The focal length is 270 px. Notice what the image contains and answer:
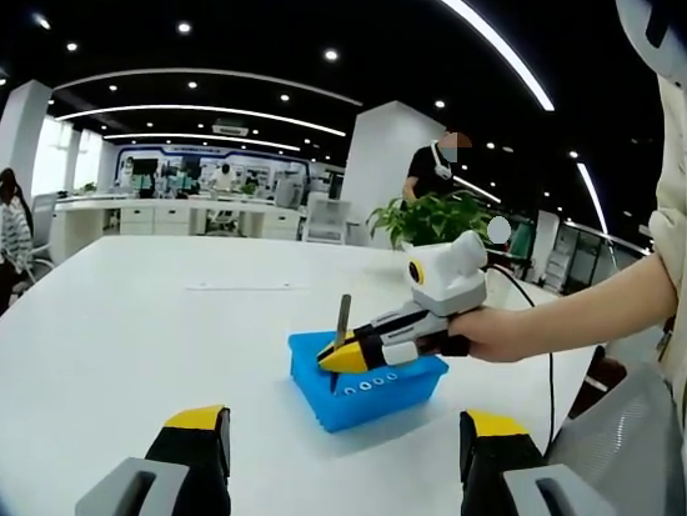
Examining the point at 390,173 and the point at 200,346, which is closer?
the point at 200,346

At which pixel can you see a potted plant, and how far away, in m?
(434,220), 0.718 m

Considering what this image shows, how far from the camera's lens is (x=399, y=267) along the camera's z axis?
1054mm

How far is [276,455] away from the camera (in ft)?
0.591

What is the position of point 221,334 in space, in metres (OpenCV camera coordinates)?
(-0.185, 0.111, 0.356)

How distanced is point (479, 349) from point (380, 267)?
2.456ft

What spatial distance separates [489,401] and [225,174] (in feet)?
18.739

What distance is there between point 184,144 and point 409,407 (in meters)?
6.251

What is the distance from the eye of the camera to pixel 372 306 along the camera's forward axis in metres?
0.587

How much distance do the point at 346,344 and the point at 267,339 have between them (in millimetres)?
168

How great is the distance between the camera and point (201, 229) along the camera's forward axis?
3.999 metres

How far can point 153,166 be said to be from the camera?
411.6 cm

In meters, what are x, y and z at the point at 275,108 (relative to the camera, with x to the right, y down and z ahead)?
(-1.274, -2.855, 4.281)

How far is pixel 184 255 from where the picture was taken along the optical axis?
2.275ft

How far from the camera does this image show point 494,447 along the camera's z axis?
5.9 cm

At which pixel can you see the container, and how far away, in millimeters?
(359, 415), 228 millimeters

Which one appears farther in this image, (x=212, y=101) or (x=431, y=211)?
(x=212, y=101)

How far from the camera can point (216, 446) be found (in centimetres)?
6.6

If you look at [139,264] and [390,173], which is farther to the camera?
[390,173]
